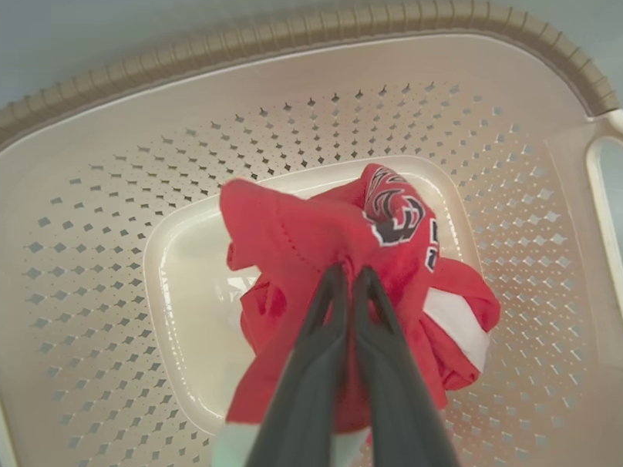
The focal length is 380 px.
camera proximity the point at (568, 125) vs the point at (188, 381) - The point at (568, 125).
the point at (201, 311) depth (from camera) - 22.6 cm.
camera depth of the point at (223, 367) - 22.8 cm.
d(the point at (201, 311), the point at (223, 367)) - 3.6 cm.
